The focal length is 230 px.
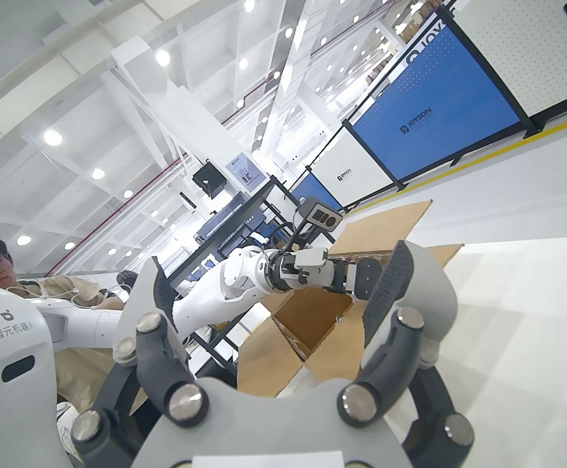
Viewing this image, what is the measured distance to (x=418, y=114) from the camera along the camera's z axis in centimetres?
232.0

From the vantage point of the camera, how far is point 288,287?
0.35 m

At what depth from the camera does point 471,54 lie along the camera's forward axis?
165.0 cm

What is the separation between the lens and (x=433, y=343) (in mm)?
76

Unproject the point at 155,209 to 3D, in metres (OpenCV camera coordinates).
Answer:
(-3.215, -0.553, 5.884)

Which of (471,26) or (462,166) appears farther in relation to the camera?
(462,166)

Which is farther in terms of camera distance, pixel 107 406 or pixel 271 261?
pixel 271 261

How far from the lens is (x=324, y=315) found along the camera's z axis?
25.25 inches

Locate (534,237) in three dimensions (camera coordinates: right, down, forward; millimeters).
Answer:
(1237, 20, 1064)

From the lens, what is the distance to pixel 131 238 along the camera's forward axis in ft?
18.95

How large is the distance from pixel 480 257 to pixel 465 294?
0.301 ft

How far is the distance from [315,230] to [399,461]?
0.34 metres

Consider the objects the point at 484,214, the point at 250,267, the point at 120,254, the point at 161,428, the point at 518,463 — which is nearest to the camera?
the point at 161,428

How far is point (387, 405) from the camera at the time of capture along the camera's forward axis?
58 millimetres

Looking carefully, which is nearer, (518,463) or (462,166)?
(518,463)

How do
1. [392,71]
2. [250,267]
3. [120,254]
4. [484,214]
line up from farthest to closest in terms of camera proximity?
[120,254], [392,71], [484,214], [250,267]

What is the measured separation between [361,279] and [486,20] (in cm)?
231.6

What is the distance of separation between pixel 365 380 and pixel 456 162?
3125 millimetres

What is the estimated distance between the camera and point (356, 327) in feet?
1.14

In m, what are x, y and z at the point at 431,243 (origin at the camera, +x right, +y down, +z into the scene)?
(1.098, 0.083, 1.702)

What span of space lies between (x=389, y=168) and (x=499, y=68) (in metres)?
1.64

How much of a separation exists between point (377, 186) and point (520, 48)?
214.9cm

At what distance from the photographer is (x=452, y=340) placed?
368mm
